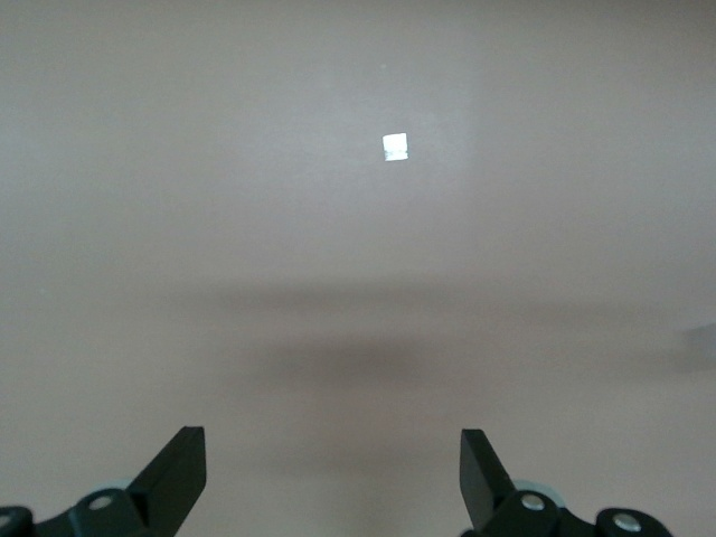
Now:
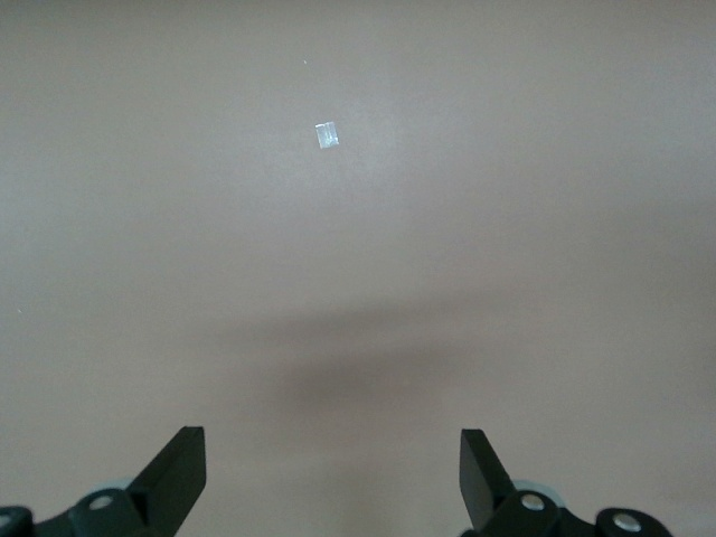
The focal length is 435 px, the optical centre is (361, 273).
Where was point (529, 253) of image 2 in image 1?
[586, 298]
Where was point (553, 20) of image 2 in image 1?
[651, 57]
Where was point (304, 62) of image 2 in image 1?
[382, 65]
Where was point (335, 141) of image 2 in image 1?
[403, 154]
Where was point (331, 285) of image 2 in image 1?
[376, 306]
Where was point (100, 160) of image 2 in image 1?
[146, 141]
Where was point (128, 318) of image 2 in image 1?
[154, 313]
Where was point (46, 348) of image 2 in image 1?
[62, 334]
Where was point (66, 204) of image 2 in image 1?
[104, 183]
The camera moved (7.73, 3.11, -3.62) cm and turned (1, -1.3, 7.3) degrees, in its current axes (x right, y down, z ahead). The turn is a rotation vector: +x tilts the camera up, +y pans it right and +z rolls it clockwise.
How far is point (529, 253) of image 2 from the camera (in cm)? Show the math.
Same point in image 1: (586, 298)
Lens distortion: small
Without the rotation = (586, 298) rotated by (-1, 1.3, -7.3) degrees = (601, 276)
Shift in x = 601 - 529 = 72 px
Pixels from centre = 601 - 361 = 240 px
Depth = (focal length × move right - pixels from centre × move ahead) / shift = (435 × 7.73 - 240 × (-3.62)) / 72 = (3362.55 - (-868.8)) / 72 = 4231.35 / 72 = 58.8 cm
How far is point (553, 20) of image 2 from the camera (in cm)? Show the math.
Same point in image 1: (651, 57)
Lens distortion: small
Without the rotation = (651, 57) rotated by (-1, 1.3, -7.3) degrees = (633, 28)
Shift in x = 633 - 553 = 80 px
Pixels from centre = 633 - 361 = 272 px
Depth = (focal length × move right - pixels from centre × move ahead) / shift = (435 × 7.73 - 272 × (-3.62)) / 80 = (3362.55 - (-984.64)) / 80 = 4347.19 / 80 = 54.3 cm
